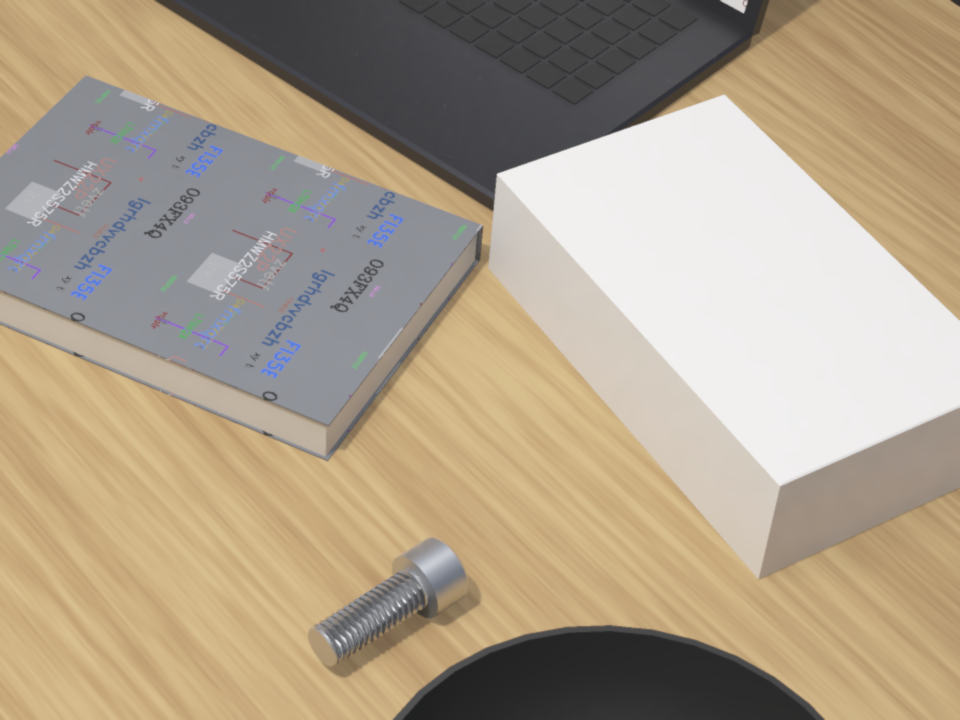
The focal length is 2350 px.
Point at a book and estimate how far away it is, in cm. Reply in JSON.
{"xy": [219, 264], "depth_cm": 115.7}
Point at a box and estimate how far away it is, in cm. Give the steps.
Position in the image: (738, 328)
Edge pixels: (590, 141), (910, 509)
Size in the image = sqrt((910 - 590)^2 + (509 - 141)^2) = 488 px
Actual size ≈ 24.4 cm
Distance = focal length * actual size / size in the image = 2350 * 24.4 / 488 = 117.5 cm
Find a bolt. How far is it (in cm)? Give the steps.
Position in the image: (393, 601)
Edge pixels: (314, 652), (459, 558)
Size in the image = sqrt((459 - 314)^2 + (652 - 558)^2) = 173 px
Actual size ≈ 7.6 cm
Distance = focal length * actual size / size in the image = 2350 * 7.6 / 173 = 103.2 cm
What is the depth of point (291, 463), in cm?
110.0
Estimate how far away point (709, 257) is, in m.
1.12
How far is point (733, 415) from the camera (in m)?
1.05
